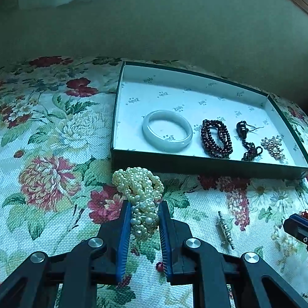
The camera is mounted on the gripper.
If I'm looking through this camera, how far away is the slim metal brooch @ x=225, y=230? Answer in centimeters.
Looks like 18 centimeters.

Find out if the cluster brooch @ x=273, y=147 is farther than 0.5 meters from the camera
No

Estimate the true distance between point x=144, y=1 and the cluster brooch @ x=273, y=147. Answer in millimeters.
Just about 452 millimeters.

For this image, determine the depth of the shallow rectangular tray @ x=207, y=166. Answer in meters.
The depth is 0.21 meters.

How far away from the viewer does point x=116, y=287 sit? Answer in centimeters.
13 centimeters.

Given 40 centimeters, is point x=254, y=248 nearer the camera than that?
Yes

